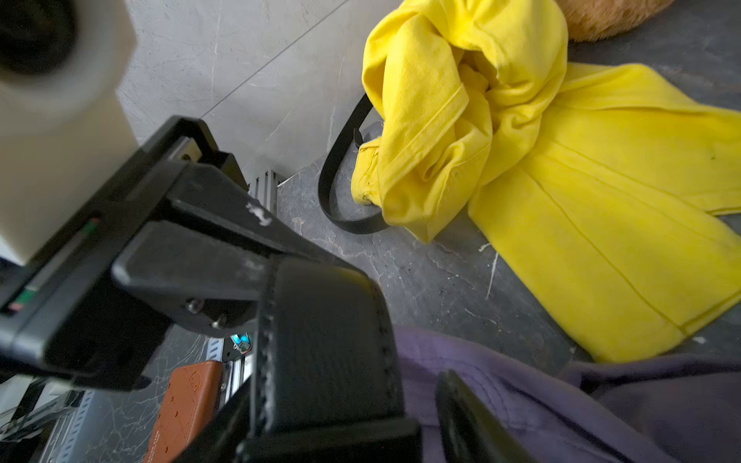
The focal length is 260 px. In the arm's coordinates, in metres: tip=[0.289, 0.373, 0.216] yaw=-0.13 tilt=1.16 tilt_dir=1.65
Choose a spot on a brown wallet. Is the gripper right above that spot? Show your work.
Brown wallet: at (191, 394)
Spot straight below the gripper: (452, 418)
Error right in the picture ~ -0.349 m
Error up in the picture ~ 0.030 m
Picture right, in the arm's axes = (cos(yaw), sin(yaw)) = (cos(-0.13), sin(-0.13)) = (0.992, -0.130)
Picture up, in the arm's axes = (-sin(yaw), cos(yaw)) = (0.130, 0.992)
Move = error right * picture right + error up * picture up = -0.349 * (0.992, -0.130) + 0.030 * (0.130, 0.992) = (-0.342, 0.075) m
New position = tip + move = (0.289, 0.373) + (-0.342, 0.075) = (-0.053, 0.448) m
Length of the move = sqrt((-0.342)**2 + 0.075**2) = 0.350 m
Lined up (within 0.02 m)? 0.350 >= 0.02, so no
